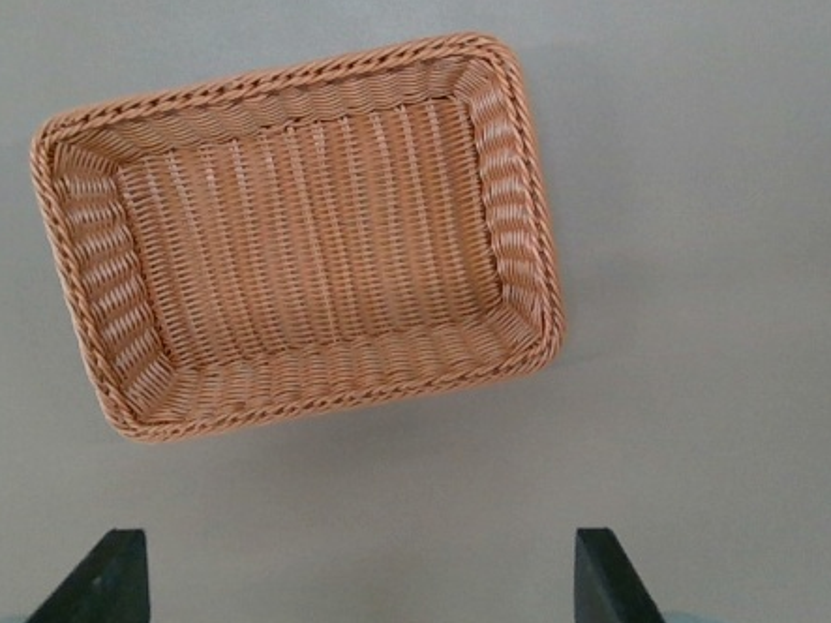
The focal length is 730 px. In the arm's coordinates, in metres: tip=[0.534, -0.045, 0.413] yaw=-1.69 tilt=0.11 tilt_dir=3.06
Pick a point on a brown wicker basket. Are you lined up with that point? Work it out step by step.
Brown wicker basket: pixel (314, 235)
Where the gripper would land: (392, 245)
Offset right in the picture ≈ -0.060 m
Offset up in the picture ≈ 0.009 m
Picture right, in the arm's axes = (cos(yaw), sin(yaw)) = (cos(-1.69), sin(-1.69)) = (-0.119, -0.993)
Picture up, in the arm's axes = (-sin(yaw), cos(yaw)) = (0.993, -0.119)
Move = offset right × picture right + offset up × picture up = -0.060 × (-0.119, -0.993) + 0.009 × (0.993, -0.119) = (0.016, 0.059) m
New position = tip + move = (0.534, -0.045) + (0.016, 0.059) = (0.550, 0.014) m
Distance to move = √(0.016² + 0.059²) = 0.061 m
Lined up (within 0.02 m)? 0.061 ≥ 0.02, so no
